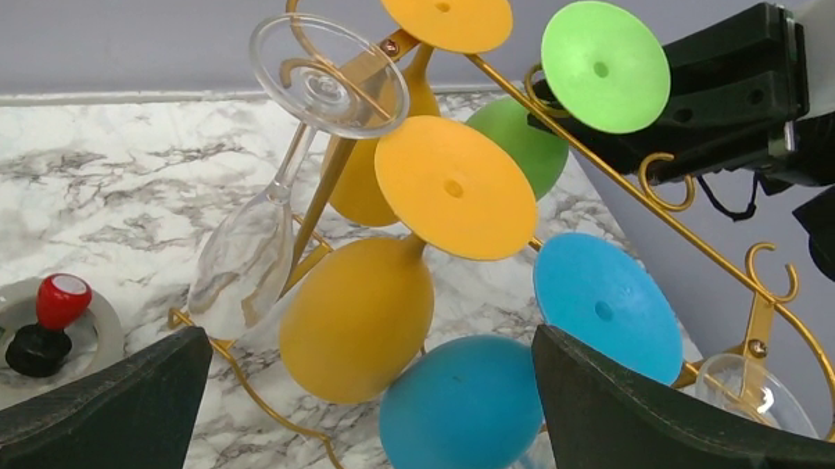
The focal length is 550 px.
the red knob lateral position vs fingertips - Left: 235 mm
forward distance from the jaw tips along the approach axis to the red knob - 156 mm
